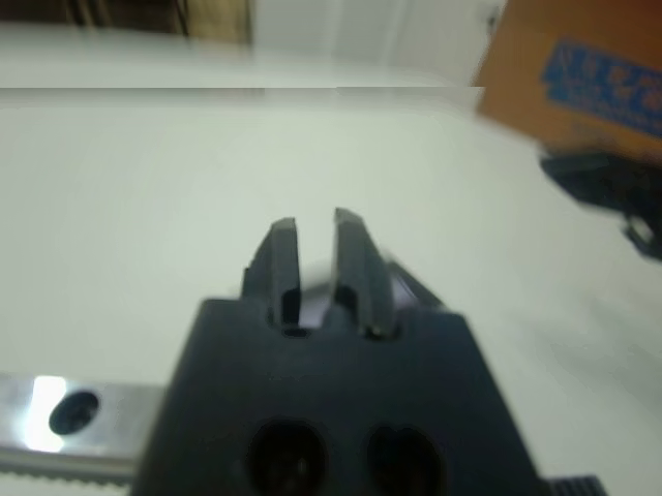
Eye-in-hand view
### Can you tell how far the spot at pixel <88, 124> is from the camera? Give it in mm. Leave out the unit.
335

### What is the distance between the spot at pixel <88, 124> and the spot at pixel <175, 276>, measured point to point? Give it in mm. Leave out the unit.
265

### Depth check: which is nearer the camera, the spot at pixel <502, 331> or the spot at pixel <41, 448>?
spot at pixel <41, 448>

